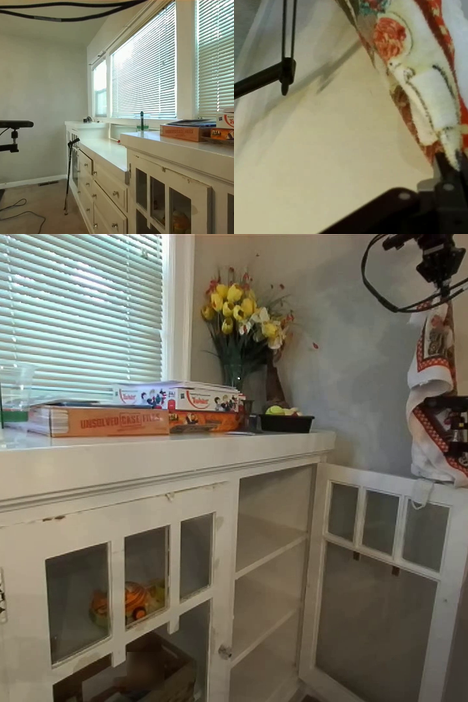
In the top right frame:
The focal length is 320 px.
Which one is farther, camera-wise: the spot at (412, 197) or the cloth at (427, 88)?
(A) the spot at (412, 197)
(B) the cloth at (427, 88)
B
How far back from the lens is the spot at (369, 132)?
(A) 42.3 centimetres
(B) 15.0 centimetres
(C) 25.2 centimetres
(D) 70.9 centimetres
A
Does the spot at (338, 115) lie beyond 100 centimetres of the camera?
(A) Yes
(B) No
B
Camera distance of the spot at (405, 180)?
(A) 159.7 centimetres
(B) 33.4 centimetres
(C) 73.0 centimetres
B
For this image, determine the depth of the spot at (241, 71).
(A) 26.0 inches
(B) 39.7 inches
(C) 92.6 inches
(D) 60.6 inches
B
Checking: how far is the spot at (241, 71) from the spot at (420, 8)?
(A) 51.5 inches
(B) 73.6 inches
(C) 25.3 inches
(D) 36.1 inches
D
